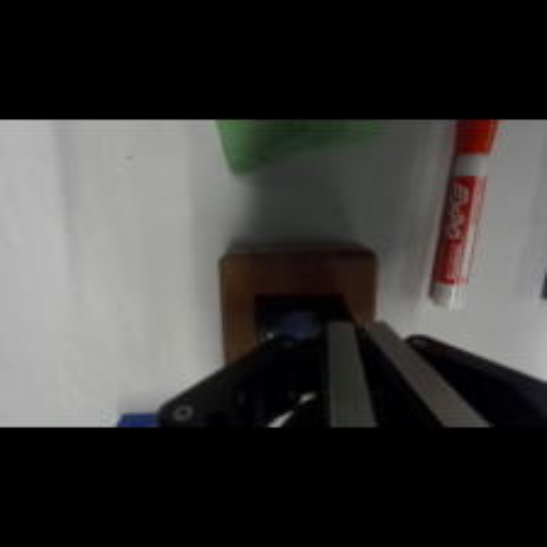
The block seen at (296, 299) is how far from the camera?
0.169 m
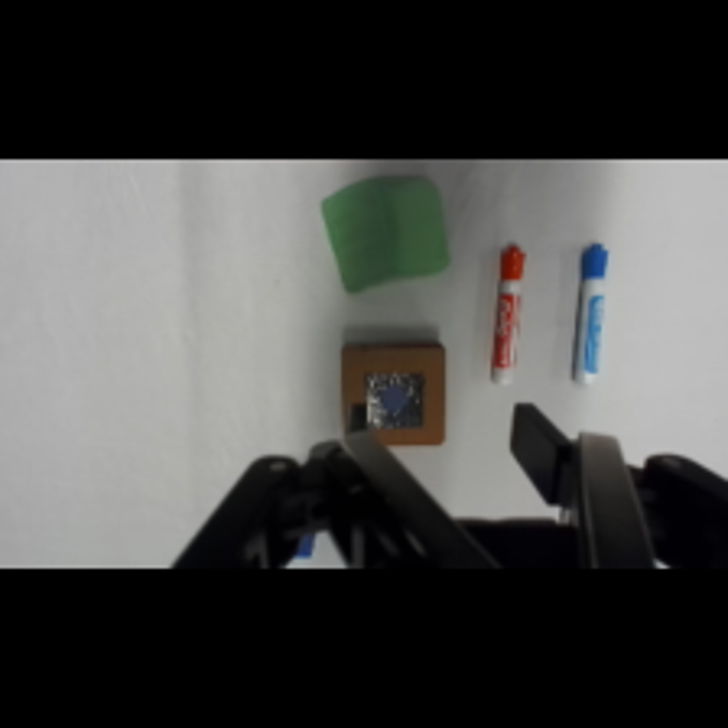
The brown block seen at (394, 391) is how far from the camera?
0.349 m
